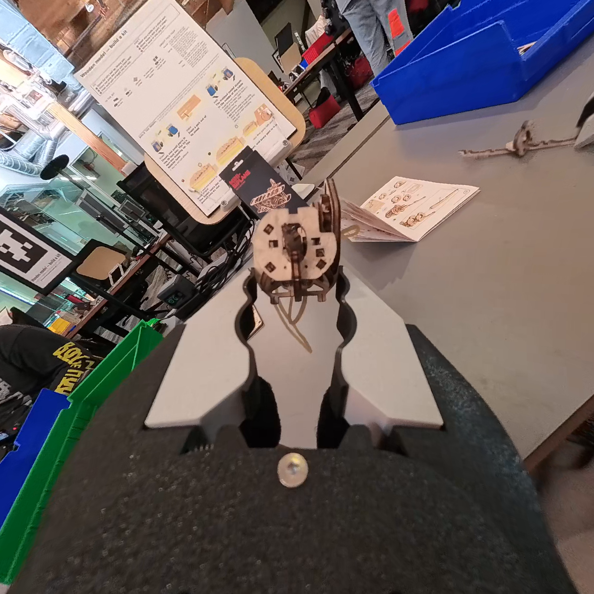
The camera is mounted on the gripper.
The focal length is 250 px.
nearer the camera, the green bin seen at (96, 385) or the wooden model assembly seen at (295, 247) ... The wooden model assembly
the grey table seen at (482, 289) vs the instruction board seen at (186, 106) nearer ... The grey table
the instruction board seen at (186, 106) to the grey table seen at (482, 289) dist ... 27.1 inches
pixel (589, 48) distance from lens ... 12.8 inches
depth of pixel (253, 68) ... 22.0 inches
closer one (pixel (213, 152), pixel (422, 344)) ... Pixel (422, 344)
